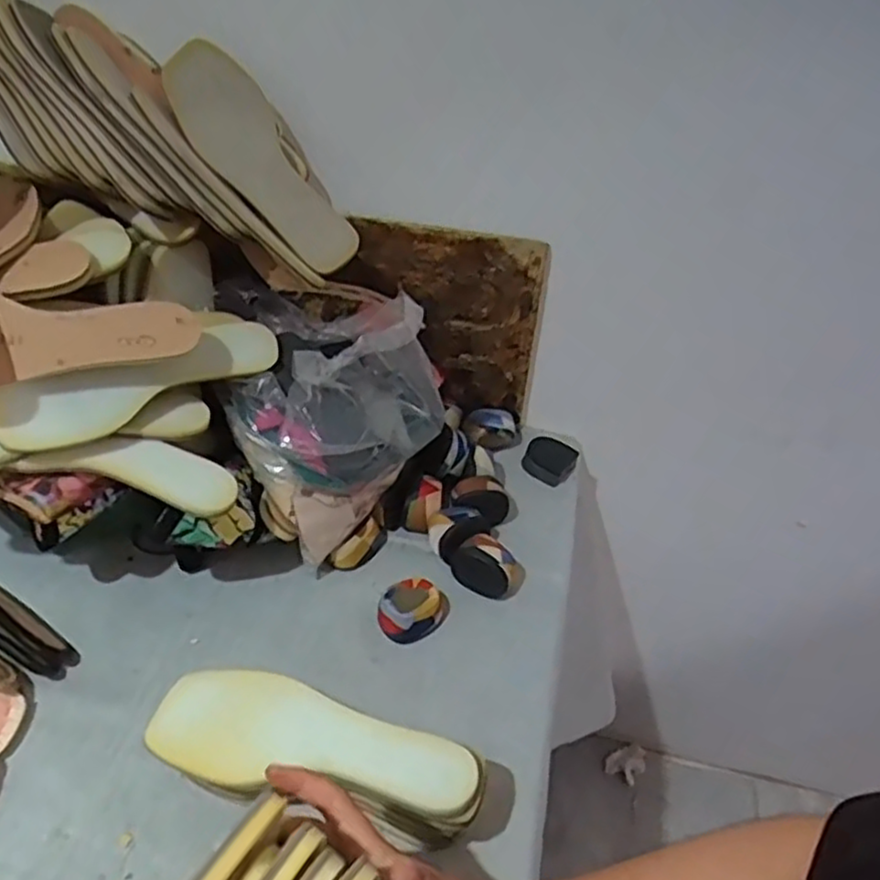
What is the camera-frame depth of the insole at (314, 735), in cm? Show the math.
Edge pixels: (151, 716), (480, 764)
Physical size across the view: about 24.6 cm
Size in pixels = sqrt((480 - 151)^2 + (764 - 716)^2) = 332 px
Focal length: about 710 px
Distance = focal length * physical size / size in pixels = 710 * 24.6 / 332 = 52.6 cm
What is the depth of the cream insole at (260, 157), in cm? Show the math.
Edge pixels: (177, 51), (338, 269)
Physical size across the view: about 25.1 cm
Size in pixels = sqrt((338 - 177)^2 + (269 - 51)^2) = 271 px
Distance = focal length * physical size / size in pixels = 710 * 25.1 / 271 = 65.8 cm
